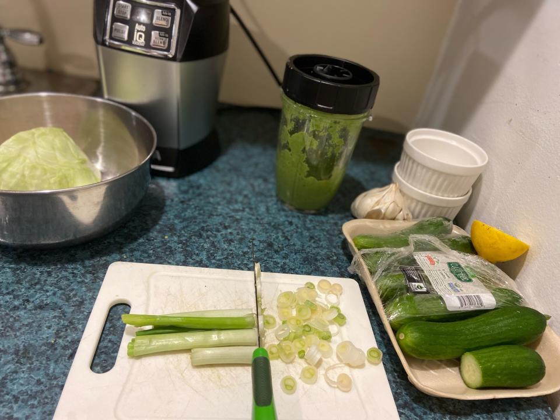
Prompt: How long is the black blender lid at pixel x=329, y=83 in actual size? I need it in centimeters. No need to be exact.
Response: 10

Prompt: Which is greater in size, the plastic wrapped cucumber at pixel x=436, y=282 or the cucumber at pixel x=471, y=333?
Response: plastic wrapped cucumber

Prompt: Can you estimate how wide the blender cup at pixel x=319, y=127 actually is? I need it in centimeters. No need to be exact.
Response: 9

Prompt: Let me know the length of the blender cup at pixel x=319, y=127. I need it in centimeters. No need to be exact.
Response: 18

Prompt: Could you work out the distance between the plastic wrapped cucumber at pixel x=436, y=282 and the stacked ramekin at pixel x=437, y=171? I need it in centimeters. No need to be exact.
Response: 14

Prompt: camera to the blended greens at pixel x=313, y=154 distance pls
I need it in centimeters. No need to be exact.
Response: 62

